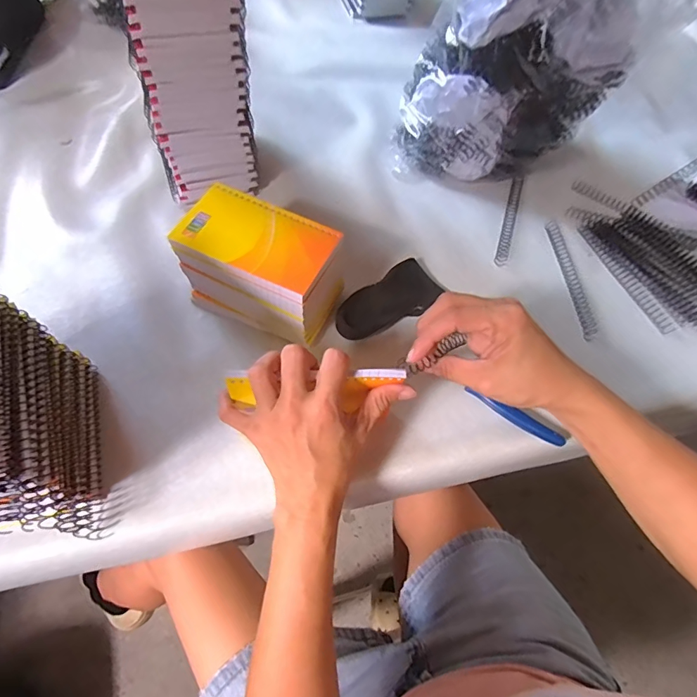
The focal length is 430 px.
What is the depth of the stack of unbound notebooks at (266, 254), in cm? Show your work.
Opposite edges: (171, 230), (339, 298)
True span ~ 17.2 cm
Span in pixels = sqrt((339 - 171)**2 + (298 - 230)**2) = 181 px
Distance from the camera = focal length * true span / span in pixels = 430 * 17.2 / 181 = 40.9 cm
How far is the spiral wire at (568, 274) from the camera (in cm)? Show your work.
Opposite edges: (551, 221), (593, 339)
True span ~ 13.6 cm
Span in pixels = sqrt((593 - 551)**2 + (339 - 221)**2) = 125 px
Distance from the camera = focal length * true span / span in pixels = 430 * 13.6 / 125 = 46.8 cm
